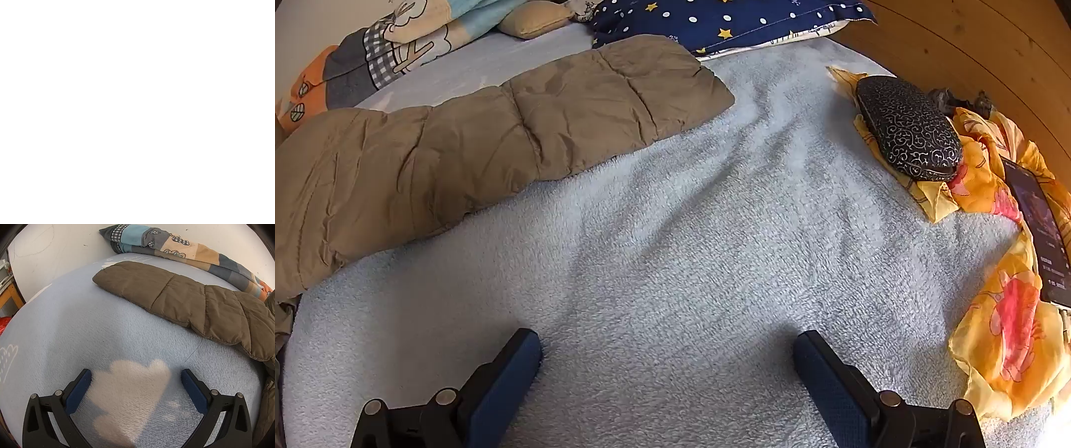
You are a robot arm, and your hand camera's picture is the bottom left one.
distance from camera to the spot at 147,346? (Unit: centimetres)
About 11.2 cm from the camera.

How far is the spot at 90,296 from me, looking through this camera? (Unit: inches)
7.0 in, roughly.

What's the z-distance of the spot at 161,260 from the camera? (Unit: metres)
0.367 m, roughly.

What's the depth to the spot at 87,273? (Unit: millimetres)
271 mm from the camera.

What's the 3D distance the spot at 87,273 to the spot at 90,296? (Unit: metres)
Approximately 0.177 m.

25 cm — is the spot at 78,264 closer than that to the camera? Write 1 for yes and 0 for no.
0

